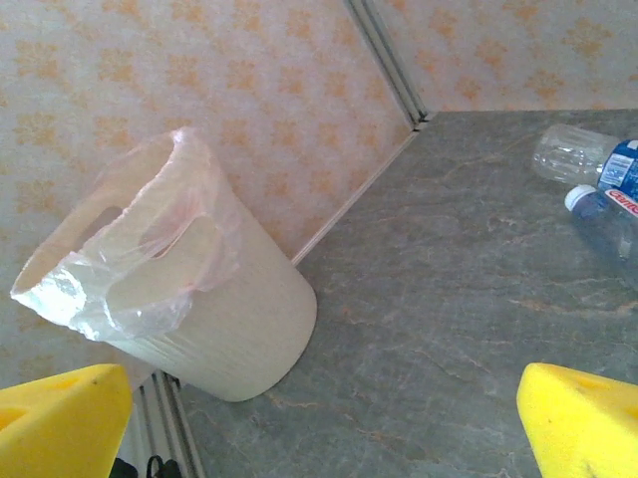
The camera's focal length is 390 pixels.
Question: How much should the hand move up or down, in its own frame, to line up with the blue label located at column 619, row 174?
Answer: 3.9 centimeters down

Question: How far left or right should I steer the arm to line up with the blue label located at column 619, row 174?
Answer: 29.0 centimeters to the right

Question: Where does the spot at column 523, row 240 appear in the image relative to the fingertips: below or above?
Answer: above

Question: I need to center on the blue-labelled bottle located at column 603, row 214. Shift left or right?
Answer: right

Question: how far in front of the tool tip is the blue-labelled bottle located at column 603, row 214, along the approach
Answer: 26.8 centimeters

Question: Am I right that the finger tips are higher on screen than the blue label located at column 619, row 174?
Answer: no

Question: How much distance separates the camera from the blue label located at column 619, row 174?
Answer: 37.8 centimeters

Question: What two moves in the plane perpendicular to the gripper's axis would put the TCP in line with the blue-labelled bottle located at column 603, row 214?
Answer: 26.4 centimeters to the right and 6.9 centimeters down

